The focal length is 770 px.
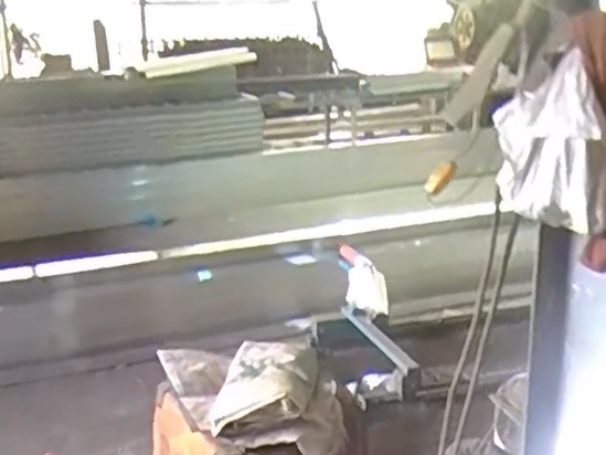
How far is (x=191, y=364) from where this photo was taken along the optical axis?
92.78 inches

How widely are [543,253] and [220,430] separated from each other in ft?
3.102

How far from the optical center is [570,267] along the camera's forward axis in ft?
4.472

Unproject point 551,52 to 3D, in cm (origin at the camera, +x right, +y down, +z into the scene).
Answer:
(40.1, -28.3, 126.2)

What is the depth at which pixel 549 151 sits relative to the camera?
122.7cm

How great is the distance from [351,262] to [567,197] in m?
1.390

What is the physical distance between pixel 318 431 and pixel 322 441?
27 millimetres

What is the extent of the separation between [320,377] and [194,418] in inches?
19.35

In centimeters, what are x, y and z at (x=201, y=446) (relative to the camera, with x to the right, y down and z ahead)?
(-26.8, 57.9, 201.7)

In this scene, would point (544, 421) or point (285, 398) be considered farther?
point (285, 398)

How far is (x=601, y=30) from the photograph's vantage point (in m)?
1.200

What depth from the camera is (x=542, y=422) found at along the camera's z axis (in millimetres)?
1445

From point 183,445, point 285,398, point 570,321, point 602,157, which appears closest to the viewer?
point 602,157

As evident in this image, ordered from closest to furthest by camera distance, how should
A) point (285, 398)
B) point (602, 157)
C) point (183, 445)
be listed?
point (602, 157), point (285, 398), point (183, 445)

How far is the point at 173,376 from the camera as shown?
7.435 feet

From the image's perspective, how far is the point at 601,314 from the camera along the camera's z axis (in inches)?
50.79

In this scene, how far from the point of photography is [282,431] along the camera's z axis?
6.329 ft

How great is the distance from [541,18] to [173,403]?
1.471 m

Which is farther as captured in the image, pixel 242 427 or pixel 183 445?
pixel 183 445

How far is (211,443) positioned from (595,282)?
1071 millimetres

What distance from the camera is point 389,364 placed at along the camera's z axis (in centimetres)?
248.5

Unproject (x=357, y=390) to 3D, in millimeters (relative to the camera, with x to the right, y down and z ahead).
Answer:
(163, 491, 2327)

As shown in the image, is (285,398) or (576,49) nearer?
(576,49)
